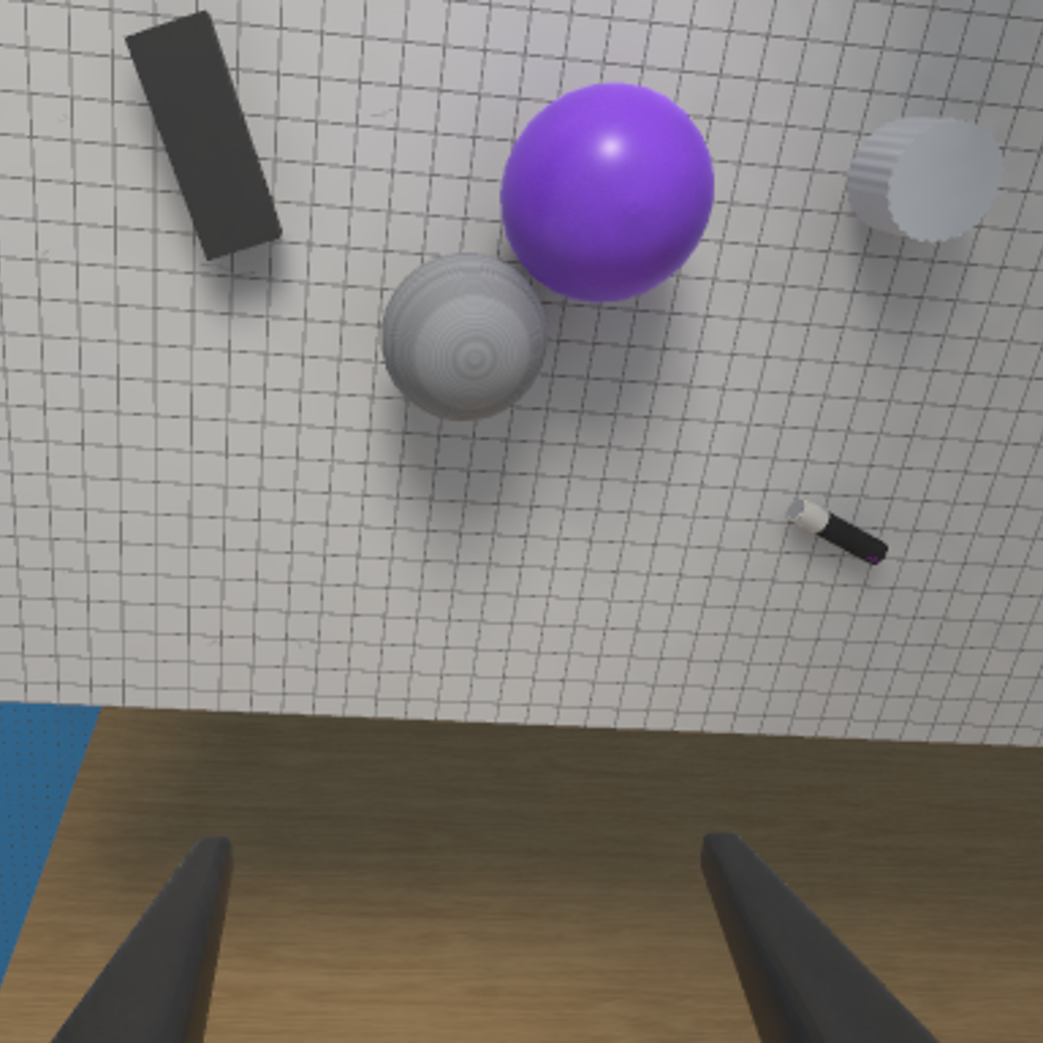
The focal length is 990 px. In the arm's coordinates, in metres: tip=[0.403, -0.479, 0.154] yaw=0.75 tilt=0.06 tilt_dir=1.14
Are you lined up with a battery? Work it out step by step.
Battery: pixel (837, 531)
Spot straight below the gripper: (380, 377)
Error right in the image ≈ 0.181 m
Error up in the image ≈ -0.066 m
Image right, in the arm's axes = (cos(yaw), sin(yaw)) = (cos(0.75), sin(0.75)) = (0.732, 0.682)
Image up, in the arm's axes = (-sin(yaw), cos(yaw)) = (-0.682, 0.732)
Move = error right · image right + error up · image up = 0.181 · (0.732, 0.682) + (-0.066) · (-0.682, 0.732) = (0.178, 0.075) m
Target = tip + move = (0.403, -0.479) + (0.178, 0.075) = (0.581, -0.404) m
Length of the move = √(0.178² + 0.075²) = 0.193 m
Lined up (within 0.02 m)? 0.193 ≥ 0.02, so no
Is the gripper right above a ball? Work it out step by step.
Ball: pixel (463, 338)
Spot straight below the gripper: (380, 377)
Error right in the image ≈ 0.023 m
Error up in the image ≈ 0.028 m
Image right, in the arm's axes = (cos(yaw), sin(yaw)) = (cos(0.75), sin(0.75)) = (0.732, 0.682)
Image up, in the arm's axes = (-sin(yaw), cos(yaw)) = (-0.682, 0.732)
Move = error right · image right + error up · image up = 0.023 · (0.732, 0.682) + 0.028 · (-0.682, 0.732) = (-0.002, 0.036) m
Target = tip + move = (0.403, -0.479) + (-0.002, 0.036) = (0.401, -0.443) m
Length of the move = √((-0.002)² + 0.036²) = 0.036 m
Lined up (within 0.02 m)? 0.036 ≥ 0.02, so no
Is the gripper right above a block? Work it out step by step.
Block: pixel (205, 134)
Spot straight below the gripper: (380, 377)
Error right in the image ≈ -0.056 m
Error up in the image ≈ 0.086 m
Image right, in the arm's axes = (cos(yaw), sin(yaw)) = (cos(0.75), sin(0.75)) = (0.732, 0.682)
Image up, in the arm's axes = (-sin(yaw), cos(yaw)) = (-0.682, 0.732)
Move = error right · image right + error up · image up = -0.056 · (0.732, 0.682) + 0.086 · (-0.682, 0.732) = (-0.100, 0.025) m
Target = tip + move = (0.403, -0.479) + (-0.100, 0.025) = (0.303, -0.454) m
Length of the move = √((-0.100)² + 0.025²) = 0.103 m
Lined up (within 0.02 m)? 0.103 ≥ 0.02, so no
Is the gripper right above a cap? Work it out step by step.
Cap: pixel (924, 177)
Spot straight below the gripper: (380, 377)
Error right in the image ≈ 0.179 m
Error up in the image ≈ 0.070 m
Image right, in the arm's axes = (cos(yaw), sin(yaw)) = (cos(0.75), sin(0.75)) = (0.732, 0.682)
Image up, in the arm's axes = (-sin(yaw), cos(yaw)) = (-0.682, 0.732)
Move = error right · image right + error up · image up = 0.179 · (0.732, 0.682) + 0.070 · (-0.682, 0.732) = (0.083, 0.173) m
Target = tip + move = (0.403, -0.479) + (0.083, 0.173) = (0.486, -0.306) m
Length of the move = √(0.083² + 0.173²) = 0.192 m
Lined up (within 0.02 m)? 0.192 ≥ 0.02, so no
